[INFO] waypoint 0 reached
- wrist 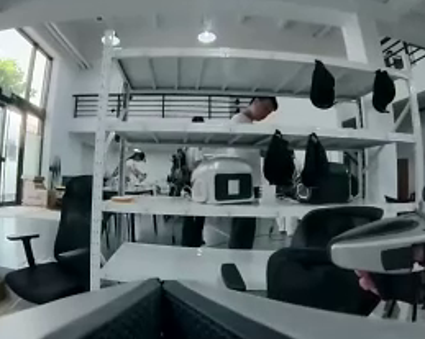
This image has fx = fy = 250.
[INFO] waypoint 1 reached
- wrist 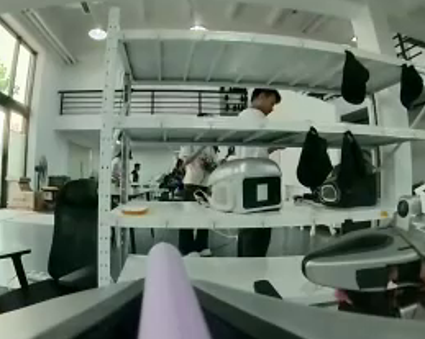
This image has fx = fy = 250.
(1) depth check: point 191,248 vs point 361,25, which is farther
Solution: I'd go with point 191,248.
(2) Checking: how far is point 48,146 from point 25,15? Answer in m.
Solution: They're about 3.32 metres apart.
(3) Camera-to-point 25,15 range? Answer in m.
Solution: Roughly 3.90 metres.
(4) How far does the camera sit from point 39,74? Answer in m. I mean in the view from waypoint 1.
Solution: About 5.04 metres.
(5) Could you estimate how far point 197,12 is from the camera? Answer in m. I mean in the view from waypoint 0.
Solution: 1.89 metres or so.
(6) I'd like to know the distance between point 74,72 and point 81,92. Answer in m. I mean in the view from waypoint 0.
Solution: ~0.72 metres
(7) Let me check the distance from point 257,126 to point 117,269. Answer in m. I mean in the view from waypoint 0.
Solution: About 1.03 metres apart.
